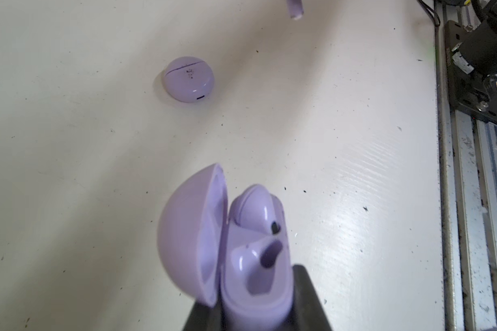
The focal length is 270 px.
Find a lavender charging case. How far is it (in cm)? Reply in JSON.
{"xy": [227, 261], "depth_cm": 8.0}
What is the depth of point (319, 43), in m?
0.376
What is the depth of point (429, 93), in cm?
37.1
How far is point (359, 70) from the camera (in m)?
0.365
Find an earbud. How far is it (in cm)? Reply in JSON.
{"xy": [252, 210], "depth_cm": 9.5}
